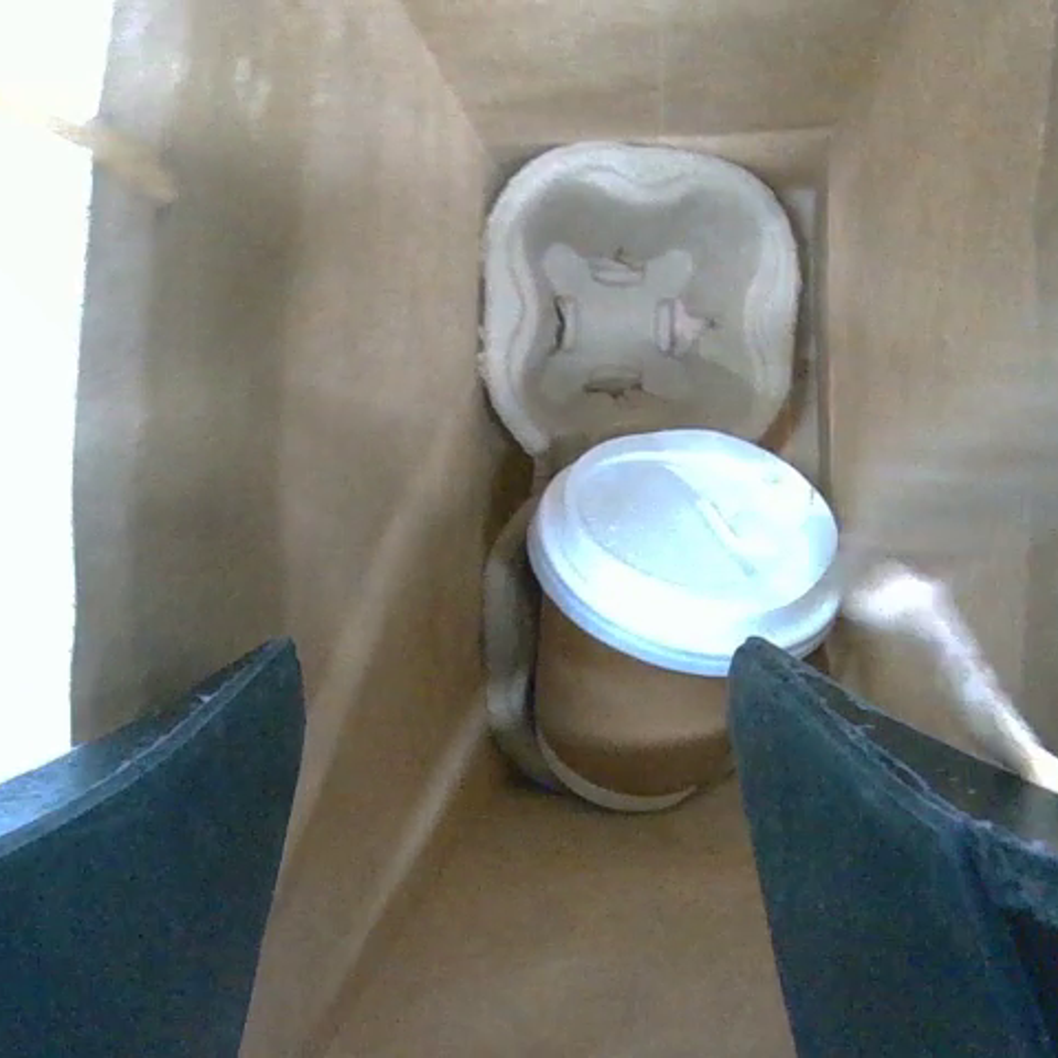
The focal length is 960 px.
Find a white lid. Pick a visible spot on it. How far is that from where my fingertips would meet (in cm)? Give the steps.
Where the fingertips would meet: pixel (513, 657), depth ≈ 14.9 cm
White lid: pixel (682, 530), depth ≈ 26.4 cm
Ahead = object depth - fingertip depth = 26.4 - 14.9 = 11.5 cm
Right of the fingertips ≈ 4.6 cm
Down from the fingertips ≈ -2.1 cm
Distance = √(ahead² + right² + down²) = √(11.5² + 4.6² + (-2.1)²) = 12.6 cm
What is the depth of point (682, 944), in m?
0.226
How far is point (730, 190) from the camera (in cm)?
28.7
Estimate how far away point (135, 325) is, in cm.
13.1
